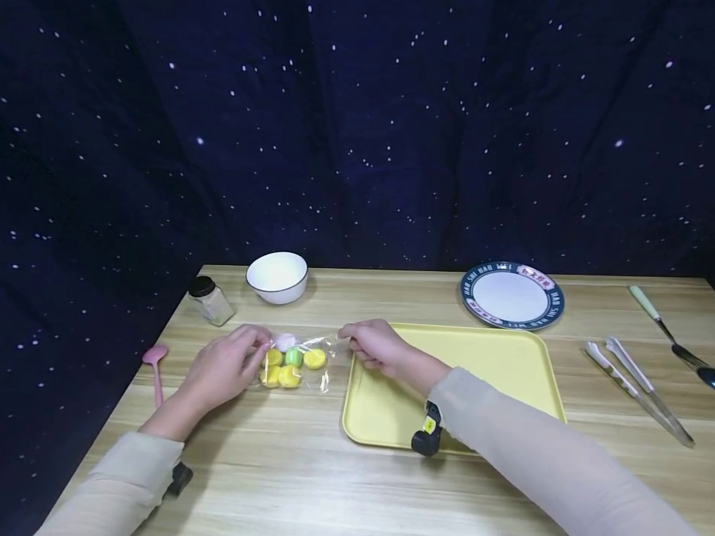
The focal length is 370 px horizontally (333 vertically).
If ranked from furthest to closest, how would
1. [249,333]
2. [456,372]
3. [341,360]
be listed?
1. [341,360]
2. [249,333]
3. [456,372]

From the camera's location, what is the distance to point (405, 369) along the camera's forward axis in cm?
49.2

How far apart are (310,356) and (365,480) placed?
0.675ft

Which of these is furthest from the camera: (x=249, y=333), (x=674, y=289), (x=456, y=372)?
(x=674, y=289)

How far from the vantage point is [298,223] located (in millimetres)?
676

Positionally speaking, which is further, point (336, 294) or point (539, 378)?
point (336, 294)

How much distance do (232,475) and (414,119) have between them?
586mm

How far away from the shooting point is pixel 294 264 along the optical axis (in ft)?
2.28

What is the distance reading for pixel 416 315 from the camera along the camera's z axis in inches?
25.78

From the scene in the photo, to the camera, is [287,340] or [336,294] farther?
[336,294]

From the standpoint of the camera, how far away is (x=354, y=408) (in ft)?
1.76

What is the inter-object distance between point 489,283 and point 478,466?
1.148 feet

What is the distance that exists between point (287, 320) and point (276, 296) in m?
0.06

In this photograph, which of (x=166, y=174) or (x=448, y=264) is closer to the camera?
(x=166, y=174)

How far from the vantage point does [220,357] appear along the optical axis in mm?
489

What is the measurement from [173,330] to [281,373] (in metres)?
0.26

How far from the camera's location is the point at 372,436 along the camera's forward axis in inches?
20.00

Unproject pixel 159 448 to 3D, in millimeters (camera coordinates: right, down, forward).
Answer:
(-217, 219, 405)

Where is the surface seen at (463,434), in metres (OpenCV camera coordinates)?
(0.117, 0.204, 0.404)

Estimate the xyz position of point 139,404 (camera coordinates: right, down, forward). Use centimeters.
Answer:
(-33.9, 23.4, 57.7)

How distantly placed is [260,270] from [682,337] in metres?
0.73

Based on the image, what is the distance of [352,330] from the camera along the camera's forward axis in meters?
0.53

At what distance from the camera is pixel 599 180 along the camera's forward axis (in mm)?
560
